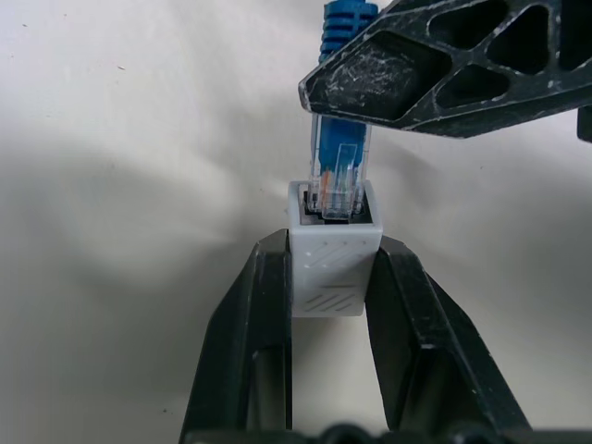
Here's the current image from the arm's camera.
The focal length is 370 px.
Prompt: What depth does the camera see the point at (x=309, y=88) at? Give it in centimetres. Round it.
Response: 7 centimetres

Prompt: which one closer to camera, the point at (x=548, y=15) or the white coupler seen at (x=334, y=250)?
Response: the point at (x=548, y=15)

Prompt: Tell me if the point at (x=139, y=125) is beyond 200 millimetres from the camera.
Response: no

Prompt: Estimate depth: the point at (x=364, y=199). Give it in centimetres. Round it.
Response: 9 centimetres

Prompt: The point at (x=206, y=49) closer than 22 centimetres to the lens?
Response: yes

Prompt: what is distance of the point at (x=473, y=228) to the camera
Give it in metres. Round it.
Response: 0.13 metres

